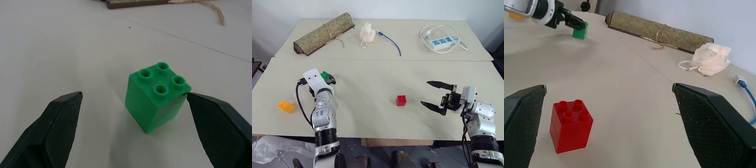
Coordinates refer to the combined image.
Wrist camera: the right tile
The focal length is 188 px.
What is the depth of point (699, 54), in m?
0.479
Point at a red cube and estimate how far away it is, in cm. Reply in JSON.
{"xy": [570, 125], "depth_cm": 16.6}
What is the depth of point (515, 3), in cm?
32.8
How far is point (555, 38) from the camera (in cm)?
44.7
